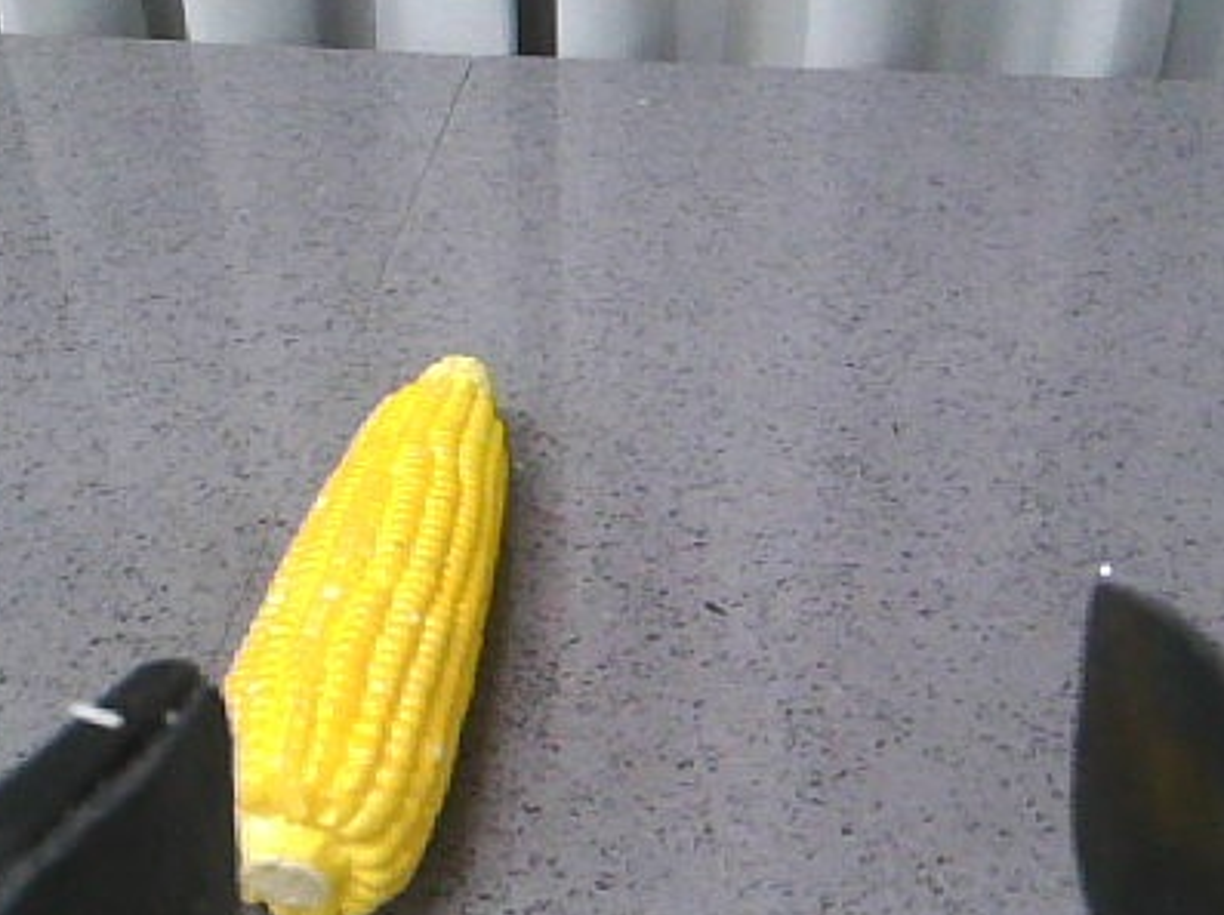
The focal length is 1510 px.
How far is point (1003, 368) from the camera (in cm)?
49.2
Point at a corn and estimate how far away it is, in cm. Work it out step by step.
Pixel: (359, 654)
Endpoints: (260, 609), (475, 665)
Span in the image = sqrt((475 - 260)^2 + (665 - 609)^2) = 222 px
True span: about 4.9 cm
Depth = focal length * true span / span in the image = 1510 * 4.9 / 222 = 33.3 cm
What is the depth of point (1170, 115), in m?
0.659
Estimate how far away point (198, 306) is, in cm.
51.8
